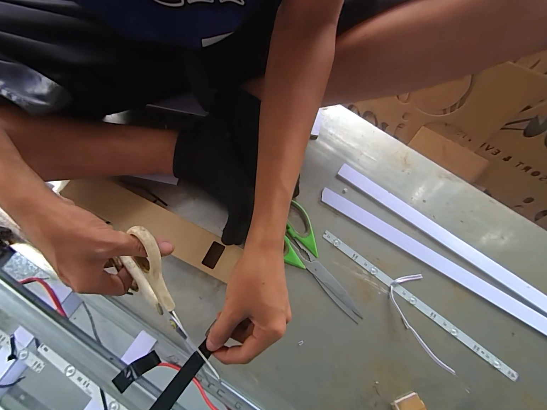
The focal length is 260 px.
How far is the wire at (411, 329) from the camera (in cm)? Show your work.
Endpoints: (417, 273), (452, 374)
Real size ≈ 16.9 cm
Size in pixels = √((452 - 417)² + (374 - 273)²) = 107 px
Distance = focal length · real size / size in pixels = 260 · 16.9 / 107 = 41.1 cm
